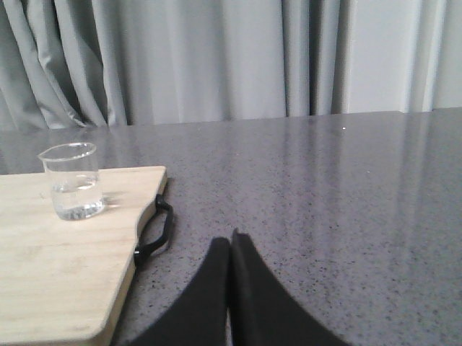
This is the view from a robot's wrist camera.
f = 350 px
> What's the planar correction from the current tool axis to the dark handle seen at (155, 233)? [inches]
left by 2.8, down by 4.2
